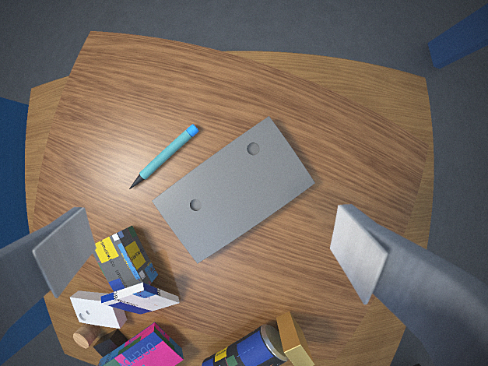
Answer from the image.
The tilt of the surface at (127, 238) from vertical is 0°.
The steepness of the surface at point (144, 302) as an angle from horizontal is 47°.
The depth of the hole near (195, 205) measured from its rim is 5 mm.
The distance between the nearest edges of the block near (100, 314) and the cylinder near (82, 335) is 11 mm.
